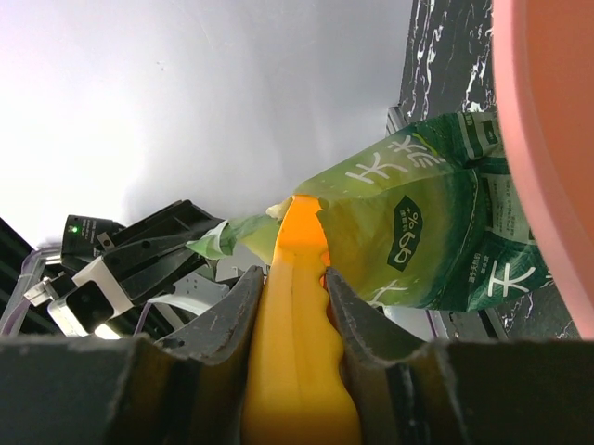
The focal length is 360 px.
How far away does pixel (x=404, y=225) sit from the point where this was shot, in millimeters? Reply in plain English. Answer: From the viewpoint of this photo, pixel (x=404, y=225) is 220 mm away.
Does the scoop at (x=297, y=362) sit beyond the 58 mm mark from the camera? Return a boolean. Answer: True
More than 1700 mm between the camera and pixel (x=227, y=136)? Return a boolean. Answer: False
